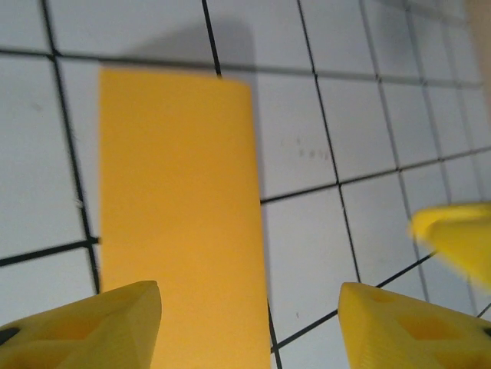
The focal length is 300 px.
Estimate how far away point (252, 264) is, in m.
0.21
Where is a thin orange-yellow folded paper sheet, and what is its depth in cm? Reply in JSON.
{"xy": [180, 216], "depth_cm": 18.4}
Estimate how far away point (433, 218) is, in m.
0.19
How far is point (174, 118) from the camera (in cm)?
18.9
